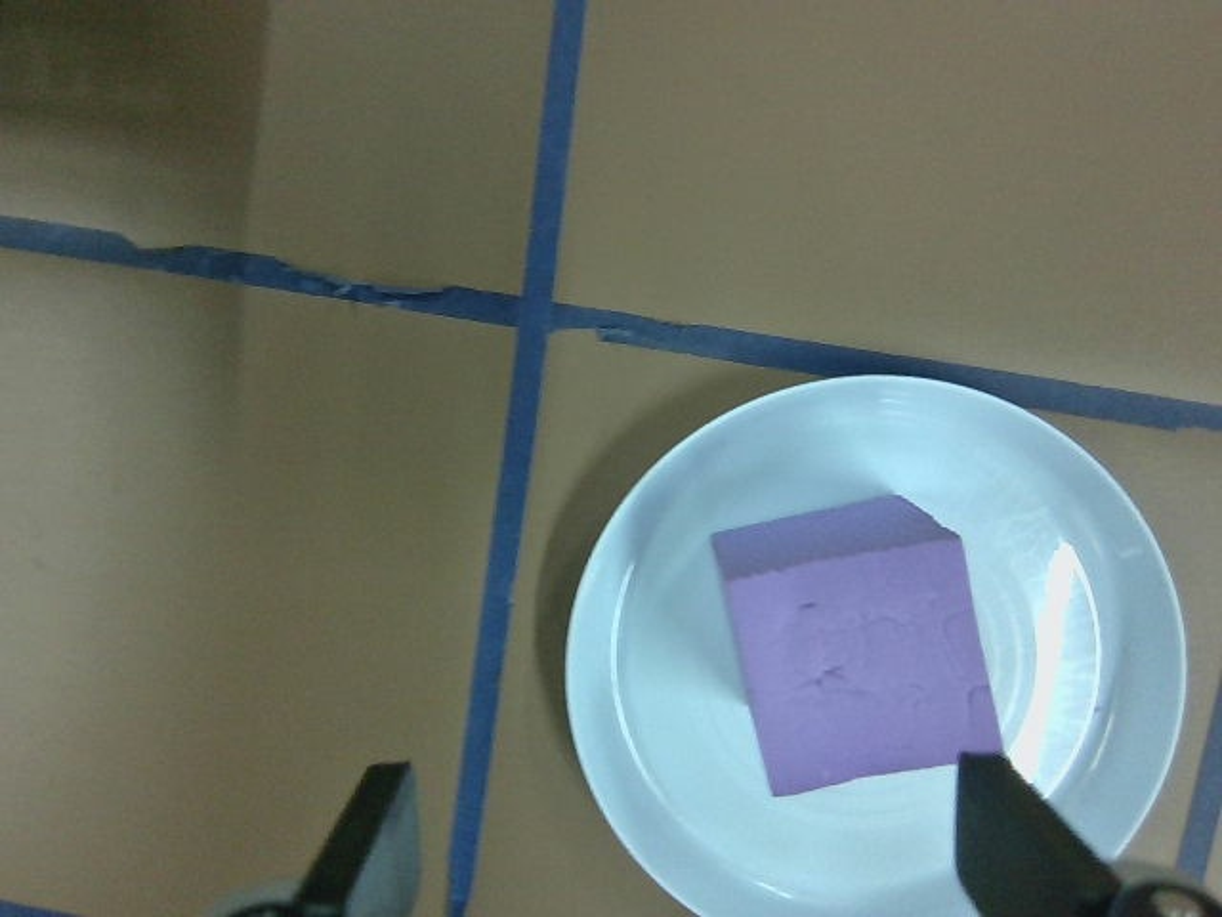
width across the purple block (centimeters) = 6.2
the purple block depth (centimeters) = 23.3
